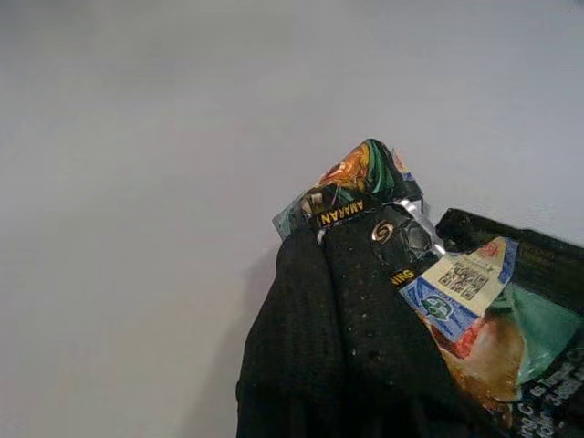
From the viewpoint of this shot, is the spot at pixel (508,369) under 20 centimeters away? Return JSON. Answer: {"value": true}
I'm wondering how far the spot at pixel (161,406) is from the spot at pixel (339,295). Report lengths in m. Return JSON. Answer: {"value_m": 0.080}
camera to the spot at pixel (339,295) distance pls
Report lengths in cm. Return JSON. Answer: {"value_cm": 6.8}
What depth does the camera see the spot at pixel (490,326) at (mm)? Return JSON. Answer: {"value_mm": 92}
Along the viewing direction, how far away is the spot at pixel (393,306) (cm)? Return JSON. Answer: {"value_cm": 6.5}
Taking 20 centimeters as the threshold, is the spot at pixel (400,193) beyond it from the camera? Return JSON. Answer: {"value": false}
